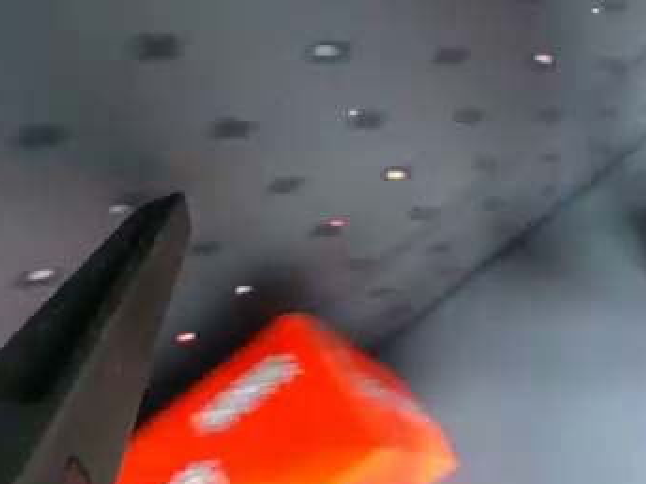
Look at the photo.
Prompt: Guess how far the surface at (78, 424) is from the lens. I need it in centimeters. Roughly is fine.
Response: 8 cm.

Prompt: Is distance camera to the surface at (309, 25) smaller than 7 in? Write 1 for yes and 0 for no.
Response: 1

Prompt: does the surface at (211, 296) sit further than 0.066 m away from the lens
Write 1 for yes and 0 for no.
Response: 1

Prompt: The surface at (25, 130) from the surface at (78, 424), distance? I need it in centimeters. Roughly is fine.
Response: 5 cm.

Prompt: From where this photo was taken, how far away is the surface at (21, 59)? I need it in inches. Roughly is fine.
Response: 4 in.

